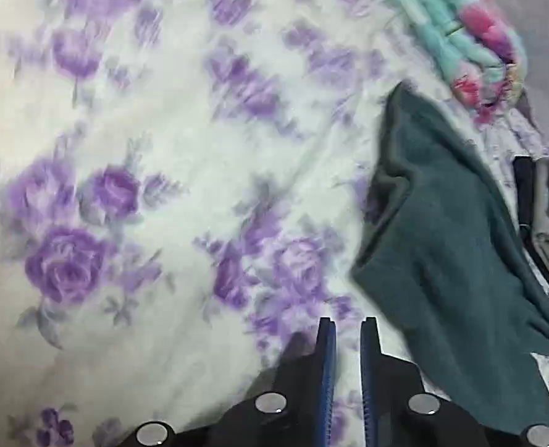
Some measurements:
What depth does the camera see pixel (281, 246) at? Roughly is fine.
5 in
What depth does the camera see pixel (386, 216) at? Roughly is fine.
7 in
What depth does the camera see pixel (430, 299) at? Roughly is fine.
7 in
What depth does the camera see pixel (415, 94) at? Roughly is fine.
11 in
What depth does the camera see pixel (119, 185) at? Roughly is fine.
4 in
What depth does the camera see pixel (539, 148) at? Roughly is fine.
27 in
